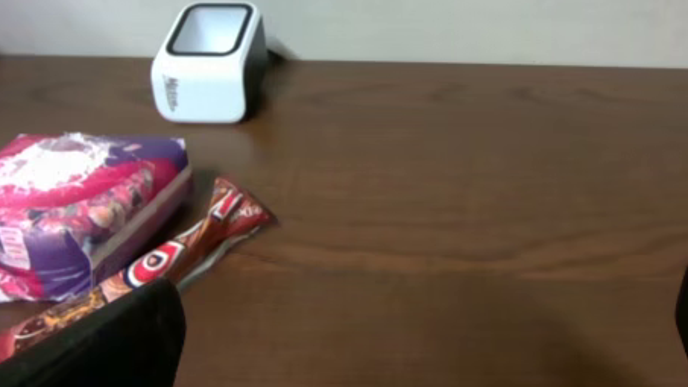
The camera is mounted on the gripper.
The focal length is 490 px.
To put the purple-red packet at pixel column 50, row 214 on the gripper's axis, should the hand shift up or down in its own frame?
Down.
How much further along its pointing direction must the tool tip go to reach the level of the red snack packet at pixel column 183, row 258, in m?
Approx. 0.167 metres.
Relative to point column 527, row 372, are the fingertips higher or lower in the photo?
Higher.
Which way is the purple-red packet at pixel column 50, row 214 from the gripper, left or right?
Left.
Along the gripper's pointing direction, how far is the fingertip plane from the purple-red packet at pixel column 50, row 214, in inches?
Approx. 6.0 inches.
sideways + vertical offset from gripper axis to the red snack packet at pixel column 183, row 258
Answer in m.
Left by 0.144 metres / down by 0.119 metres.
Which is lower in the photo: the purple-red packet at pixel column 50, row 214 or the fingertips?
The fingertips.
